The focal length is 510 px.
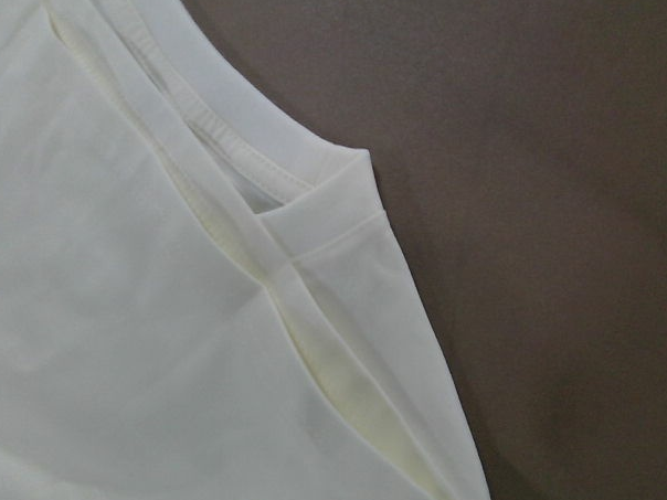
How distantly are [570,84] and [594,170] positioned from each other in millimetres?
30

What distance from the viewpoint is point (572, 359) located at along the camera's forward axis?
16.1cm

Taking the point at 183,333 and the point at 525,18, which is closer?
the point at 525,18

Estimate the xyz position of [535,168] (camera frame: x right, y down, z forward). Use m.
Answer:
(0.067, -0.027, 0.169)

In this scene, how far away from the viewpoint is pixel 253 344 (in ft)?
0.61

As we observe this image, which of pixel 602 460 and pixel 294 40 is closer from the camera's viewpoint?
pixel 602 460

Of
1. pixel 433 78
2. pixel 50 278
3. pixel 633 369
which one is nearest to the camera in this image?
pixel 633 369

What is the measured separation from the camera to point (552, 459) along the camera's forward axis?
0.16 metres

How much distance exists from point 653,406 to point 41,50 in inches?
10.53

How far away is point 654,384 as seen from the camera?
0.509 feet

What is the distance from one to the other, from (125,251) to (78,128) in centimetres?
5.7

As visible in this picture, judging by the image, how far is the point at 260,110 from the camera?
194mm

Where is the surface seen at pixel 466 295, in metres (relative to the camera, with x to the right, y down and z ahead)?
(0.045, 0.015, 0.171)

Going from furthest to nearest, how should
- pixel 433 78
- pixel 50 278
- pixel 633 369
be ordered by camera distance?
pixel 50 278 → pixel 433 78 → pixel 633 369

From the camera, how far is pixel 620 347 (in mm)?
158

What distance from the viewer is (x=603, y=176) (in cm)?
16.3

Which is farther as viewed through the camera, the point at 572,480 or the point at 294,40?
the point at 294,40

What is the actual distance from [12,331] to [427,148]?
0.18m

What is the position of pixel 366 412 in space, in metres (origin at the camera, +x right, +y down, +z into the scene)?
(0.011, 0.056, 0.176)

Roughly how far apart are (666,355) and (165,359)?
17.2 centimetres

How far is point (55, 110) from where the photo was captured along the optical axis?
217 millimetres

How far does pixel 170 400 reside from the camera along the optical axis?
0.20m

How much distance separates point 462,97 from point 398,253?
0.192 ft
